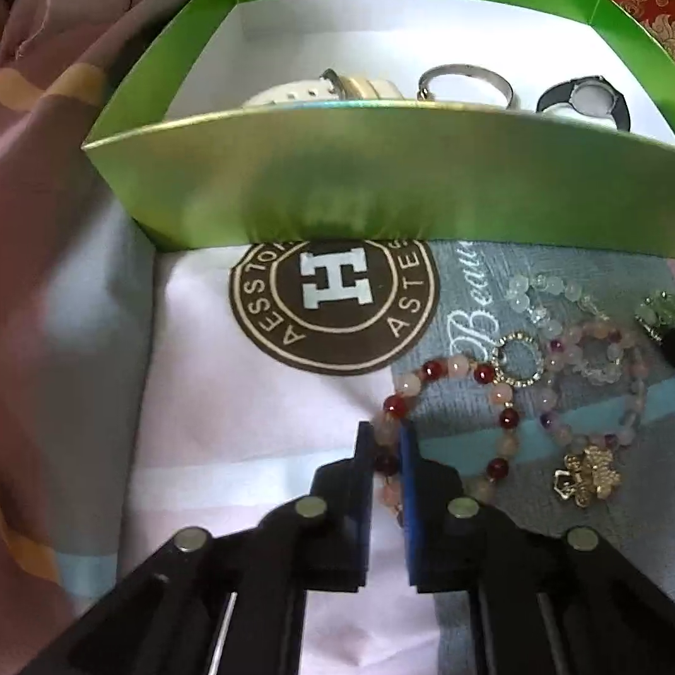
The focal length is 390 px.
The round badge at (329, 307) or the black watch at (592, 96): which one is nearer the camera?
the round badge
